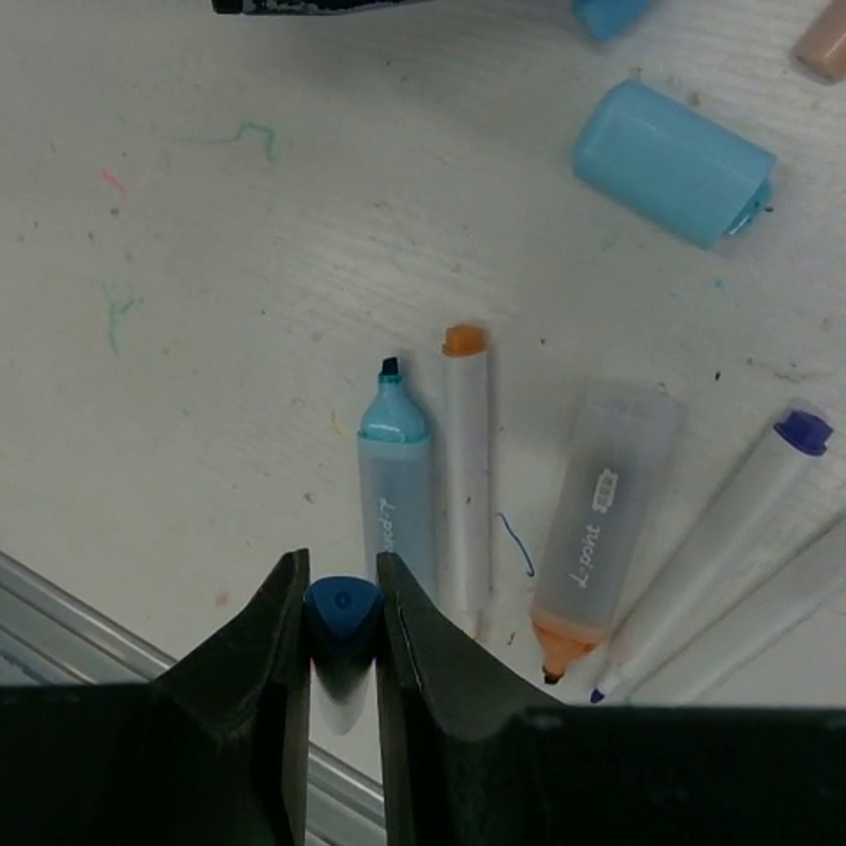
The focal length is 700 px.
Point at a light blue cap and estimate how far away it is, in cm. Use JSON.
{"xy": [647, 150], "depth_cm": 15.6}
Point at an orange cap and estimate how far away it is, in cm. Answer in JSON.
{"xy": [467, 339], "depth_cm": 20.1}
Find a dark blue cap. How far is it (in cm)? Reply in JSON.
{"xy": [804, 430], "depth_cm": 17.1}
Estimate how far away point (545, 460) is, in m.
0.21
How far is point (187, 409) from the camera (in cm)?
26.2
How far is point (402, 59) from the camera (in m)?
0.19
